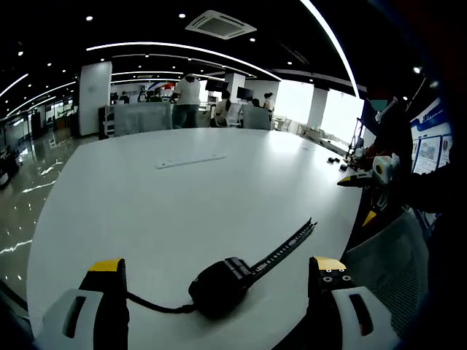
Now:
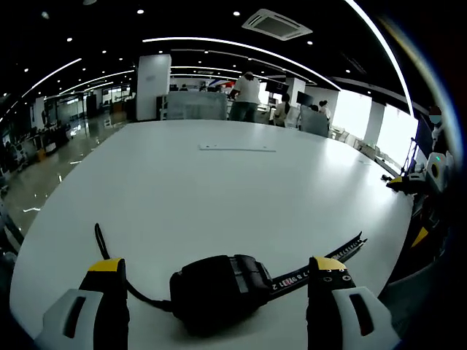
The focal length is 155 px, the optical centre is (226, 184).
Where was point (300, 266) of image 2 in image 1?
[267, 254]
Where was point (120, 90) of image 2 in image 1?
[62, 104]
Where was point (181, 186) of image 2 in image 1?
[153, 209]
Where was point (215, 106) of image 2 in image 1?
[157, 112]
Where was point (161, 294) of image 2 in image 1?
[179, 302]
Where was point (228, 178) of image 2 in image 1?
[190, 193]
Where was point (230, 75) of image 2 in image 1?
[170, 77]
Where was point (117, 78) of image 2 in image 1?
[60, 91]
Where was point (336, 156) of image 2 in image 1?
[280, 148]
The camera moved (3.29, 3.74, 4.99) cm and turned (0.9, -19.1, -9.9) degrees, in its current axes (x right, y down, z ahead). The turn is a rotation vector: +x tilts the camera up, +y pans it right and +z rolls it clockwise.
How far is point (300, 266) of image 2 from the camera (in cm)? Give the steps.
Same point in image 1: (267, 254)
Lens distortion: too large to triangulate
Depth ≈ 17.3 cm
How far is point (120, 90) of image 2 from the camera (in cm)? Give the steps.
Same point in image 1: (62, 104)
Lens distortion: too large to triangulate
Depth ≈ 381.6 cm
